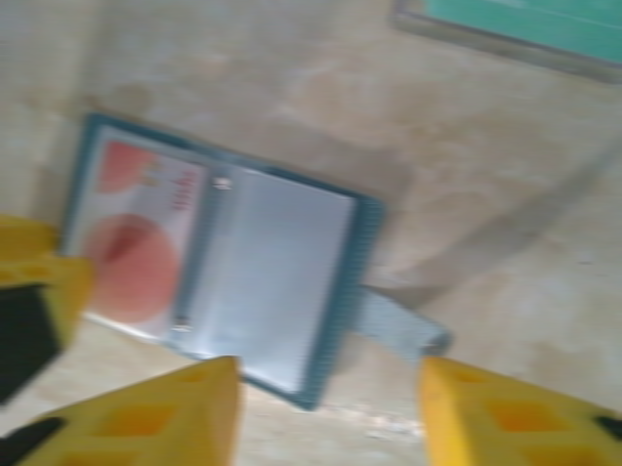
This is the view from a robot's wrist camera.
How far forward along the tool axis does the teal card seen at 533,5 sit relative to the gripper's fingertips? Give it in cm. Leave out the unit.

10.9

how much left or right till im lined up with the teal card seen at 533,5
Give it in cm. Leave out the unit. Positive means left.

-8.0

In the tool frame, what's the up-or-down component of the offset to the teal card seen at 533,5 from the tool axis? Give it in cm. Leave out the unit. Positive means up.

+8.2

